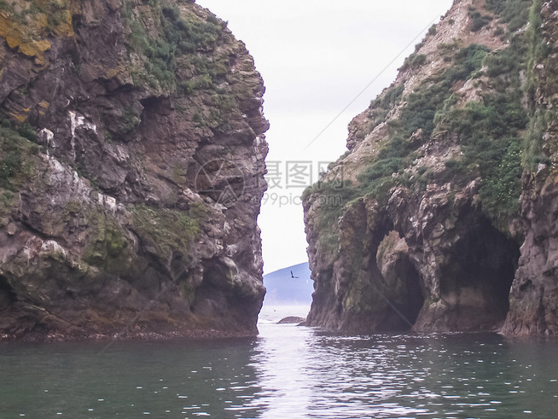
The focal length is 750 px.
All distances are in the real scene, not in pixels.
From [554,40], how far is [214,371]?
3511 cm

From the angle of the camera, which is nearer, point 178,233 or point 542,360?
point 542,360

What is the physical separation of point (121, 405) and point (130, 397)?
1.66 m

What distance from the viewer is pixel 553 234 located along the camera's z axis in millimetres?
47343

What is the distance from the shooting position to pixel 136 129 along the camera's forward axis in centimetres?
5711

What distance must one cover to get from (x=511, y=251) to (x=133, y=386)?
4347 cm

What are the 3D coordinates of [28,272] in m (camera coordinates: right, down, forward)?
(-14.20, 3.58, 42.52)

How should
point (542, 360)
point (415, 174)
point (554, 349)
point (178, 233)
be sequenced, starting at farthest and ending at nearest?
point (415, 174) > point (178, 233) > point (554, 349) > point (542, 360)

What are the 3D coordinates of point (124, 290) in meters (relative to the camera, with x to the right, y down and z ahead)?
(-10.12, 5.31, 49.35)

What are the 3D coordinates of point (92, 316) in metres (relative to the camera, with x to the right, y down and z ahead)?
(-11.62, 6.64, 46.87)

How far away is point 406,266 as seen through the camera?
68.2 metres

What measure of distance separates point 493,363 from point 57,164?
1150 inches

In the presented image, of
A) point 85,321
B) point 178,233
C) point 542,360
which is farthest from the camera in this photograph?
point 178,233

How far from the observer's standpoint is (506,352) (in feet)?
118

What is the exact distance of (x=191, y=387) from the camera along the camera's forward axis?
75.2 feet

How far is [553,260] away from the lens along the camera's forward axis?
46.9 metres

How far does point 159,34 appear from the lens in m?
63.6

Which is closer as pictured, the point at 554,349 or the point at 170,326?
the point at 554,349

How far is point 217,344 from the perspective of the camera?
46836 millimetres

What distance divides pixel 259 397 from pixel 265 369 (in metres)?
8.82

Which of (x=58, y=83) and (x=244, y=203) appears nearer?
(x=58, y=83)

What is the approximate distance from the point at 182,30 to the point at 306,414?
54.6 metres

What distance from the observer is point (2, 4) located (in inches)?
1783
